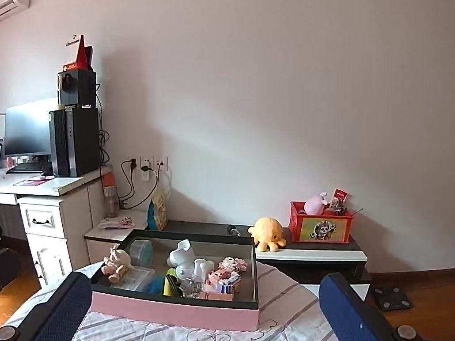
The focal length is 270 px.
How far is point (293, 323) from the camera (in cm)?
38.1
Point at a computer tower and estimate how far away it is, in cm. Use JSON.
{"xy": [81, 119], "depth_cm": 129.0}
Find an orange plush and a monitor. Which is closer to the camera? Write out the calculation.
Orange plush: at (266, 231), depth ≈ 126.5 cm
Monitor: at (25, 122), depth ≈ 144.0 cm
Depths: 126.5 < 144.0
Answer: orange plush
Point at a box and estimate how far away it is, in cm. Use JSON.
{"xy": [305, 227], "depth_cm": 131.1}
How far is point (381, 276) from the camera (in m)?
1.506
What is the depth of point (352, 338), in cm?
8.2
